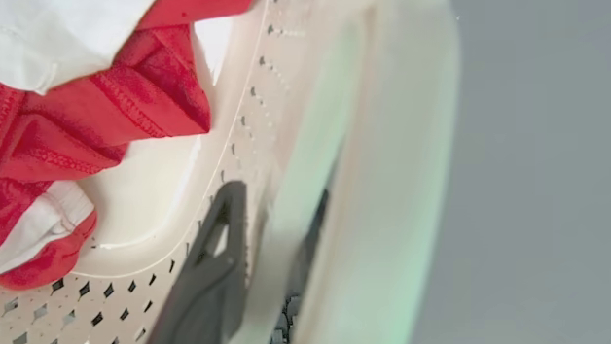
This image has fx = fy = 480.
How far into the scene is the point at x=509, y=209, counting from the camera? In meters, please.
0.506
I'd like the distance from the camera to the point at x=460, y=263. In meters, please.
0.499
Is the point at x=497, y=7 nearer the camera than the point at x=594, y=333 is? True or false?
true
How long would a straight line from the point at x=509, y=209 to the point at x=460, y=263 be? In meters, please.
0.074
